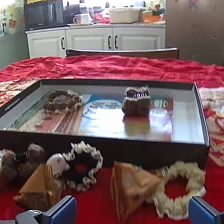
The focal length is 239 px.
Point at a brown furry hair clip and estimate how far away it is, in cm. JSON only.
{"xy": [136, 101], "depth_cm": 37.0}
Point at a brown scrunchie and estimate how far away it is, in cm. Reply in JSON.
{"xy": [63, 99], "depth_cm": 42.2}
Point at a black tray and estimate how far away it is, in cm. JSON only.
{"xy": [91, 140], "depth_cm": 26.5}
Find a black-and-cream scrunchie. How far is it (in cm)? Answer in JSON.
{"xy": [83, 169], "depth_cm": 24.7}
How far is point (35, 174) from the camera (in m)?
0.21
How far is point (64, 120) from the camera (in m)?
0.38
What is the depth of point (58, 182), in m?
0.23
